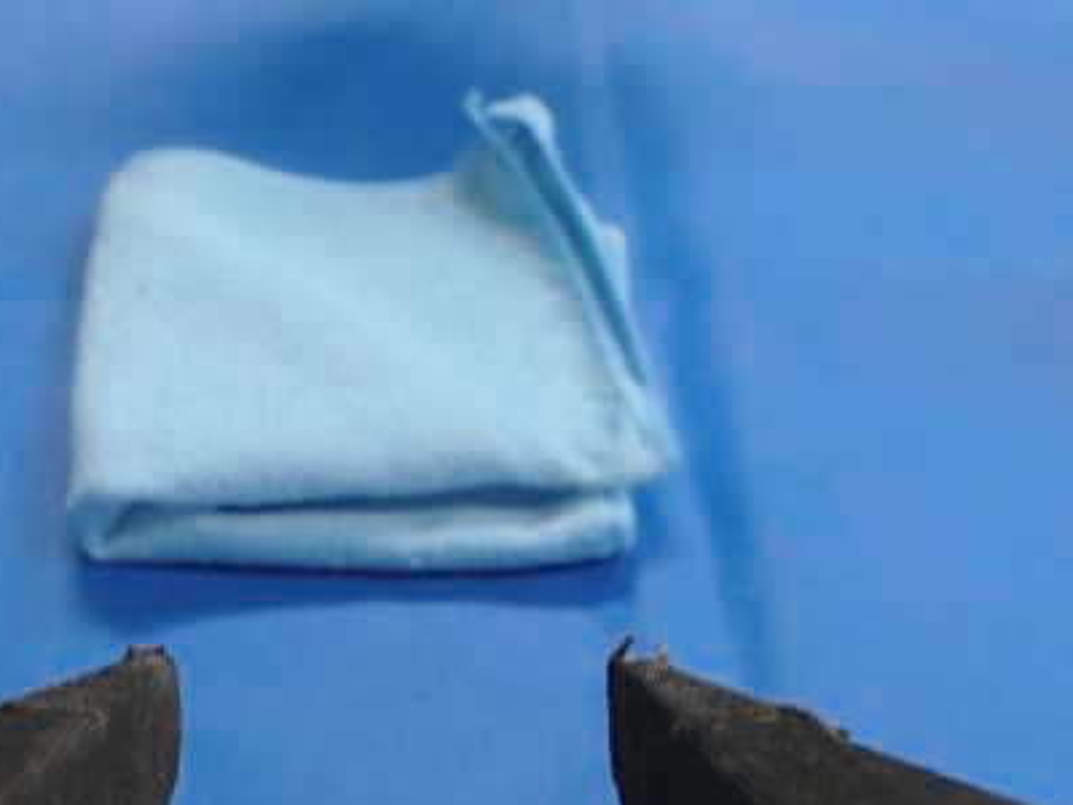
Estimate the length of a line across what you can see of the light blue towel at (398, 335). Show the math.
Physical size ≈ 14.8 cm
Opposite edges: (79, 335), (634, 335)
Size in pixels = 634 − 79 = 555 px
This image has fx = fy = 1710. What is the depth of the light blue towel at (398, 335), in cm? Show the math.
Depth = focal length × physical size / size in pixels = 1710 × 14.8 / 555 = 45.6 cm
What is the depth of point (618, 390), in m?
0.431
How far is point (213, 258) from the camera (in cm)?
48.2
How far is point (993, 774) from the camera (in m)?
0.364
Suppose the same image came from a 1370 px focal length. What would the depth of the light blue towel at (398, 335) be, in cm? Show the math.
Depth = focal length × physical size / size in pixels = 1370 × 14.8 / 555 = 36.5 cm
